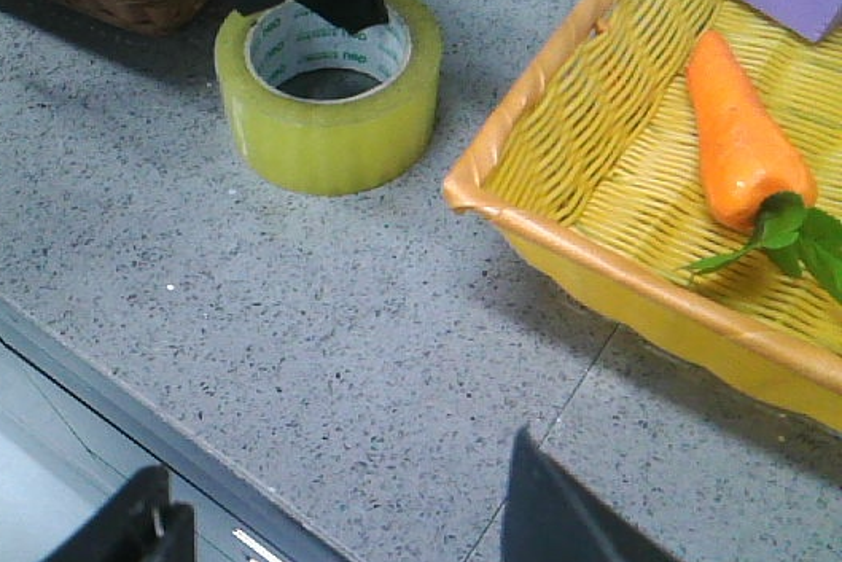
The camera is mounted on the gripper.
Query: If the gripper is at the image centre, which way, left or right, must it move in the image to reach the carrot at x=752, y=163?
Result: right
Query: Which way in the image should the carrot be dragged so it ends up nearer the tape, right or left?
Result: left
